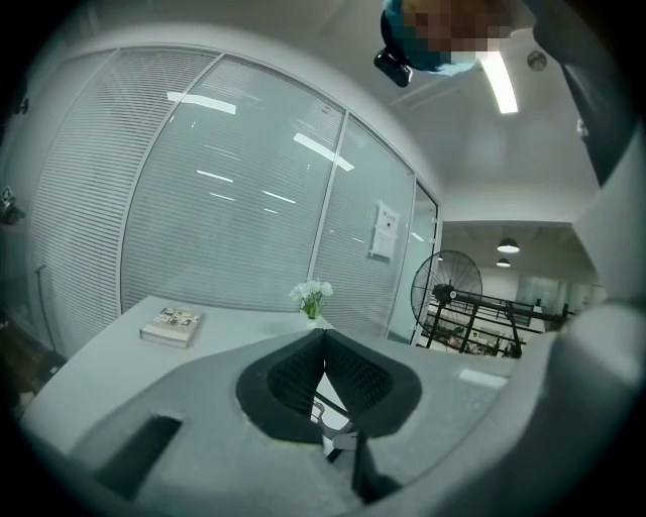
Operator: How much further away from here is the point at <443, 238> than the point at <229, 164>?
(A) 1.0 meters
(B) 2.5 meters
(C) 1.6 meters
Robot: B
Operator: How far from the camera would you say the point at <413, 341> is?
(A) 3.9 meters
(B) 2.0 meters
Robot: B
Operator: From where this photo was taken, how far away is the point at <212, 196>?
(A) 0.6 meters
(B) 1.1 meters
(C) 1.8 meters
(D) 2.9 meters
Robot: A
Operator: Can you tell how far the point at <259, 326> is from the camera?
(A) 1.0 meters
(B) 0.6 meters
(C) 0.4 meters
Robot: B
